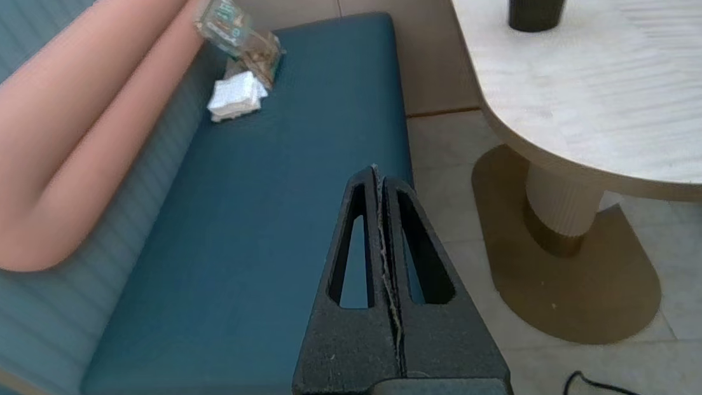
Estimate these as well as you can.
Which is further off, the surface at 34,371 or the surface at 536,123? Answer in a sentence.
Of the pair the surface at 34,371 and the surface at 536,123, the one farther out is the surface at 34,371.
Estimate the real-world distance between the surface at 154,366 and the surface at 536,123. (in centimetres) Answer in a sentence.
The surface at 154,366 and the surface at 536,123 sit about 60.3 centimeters from each other.
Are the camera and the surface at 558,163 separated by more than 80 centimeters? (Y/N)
N
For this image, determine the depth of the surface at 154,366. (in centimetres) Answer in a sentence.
Looking through the camera, the surface at 154,366 is about 60.4 centimeters away.
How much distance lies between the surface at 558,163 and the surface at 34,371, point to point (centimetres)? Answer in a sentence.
The surface at 558,163 and the surface at 34,371 are 70.2 centimeters apart.
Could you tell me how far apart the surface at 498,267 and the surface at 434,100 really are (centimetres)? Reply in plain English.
Straight-line distance, the surface at 498,267 to the surface at 434,100: 84.4 centimeters.
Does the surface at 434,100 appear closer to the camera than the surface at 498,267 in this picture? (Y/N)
N
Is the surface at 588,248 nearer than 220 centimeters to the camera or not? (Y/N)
Y
